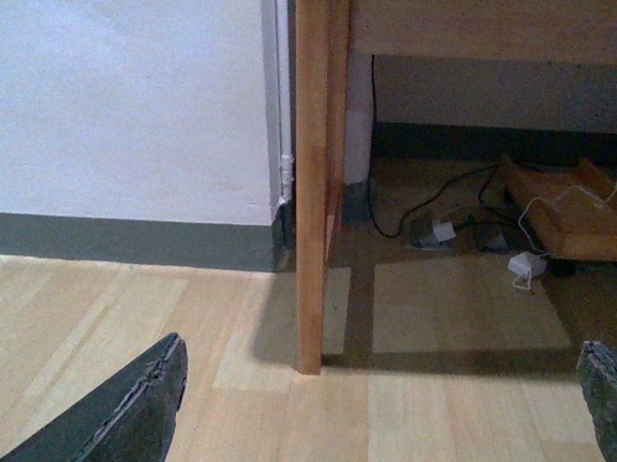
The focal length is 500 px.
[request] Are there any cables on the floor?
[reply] Yes, some cables are lying on the floor near the wall.
[request] The desk leg @ (315, 195) — depth? Answer in centimeters. No need to be exact.
[reply] about 66 cm
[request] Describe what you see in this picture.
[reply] A low view under a wooden table shows one of its legs on a pale wood floor, with a white wall, dark baseboard, some cords and a wooden tray-like object behind it, and dark gripper fingers at the lower corners.
[request] Which sits in front relative to the camera, the surface at (403, 451) or the surface at (260, 335)?
[reply] the surface at (403, 451)
